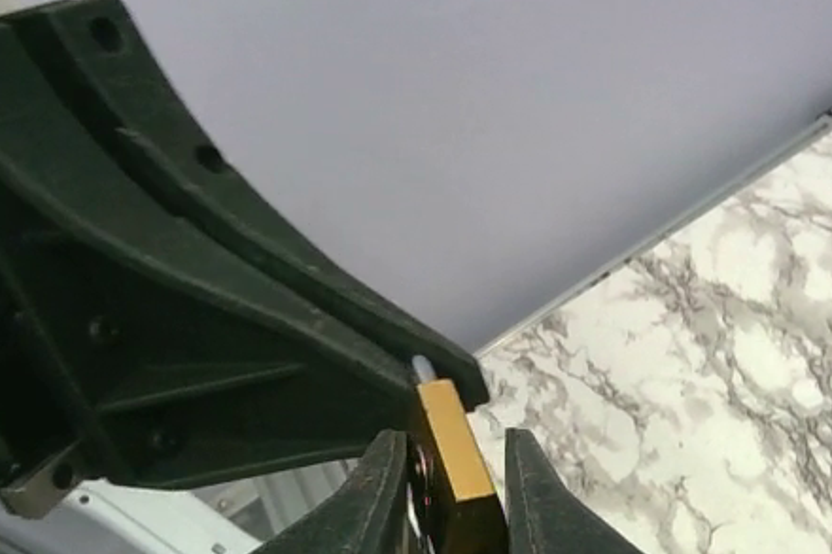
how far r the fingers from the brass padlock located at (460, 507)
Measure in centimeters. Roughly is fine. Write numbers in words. Three centimetres.
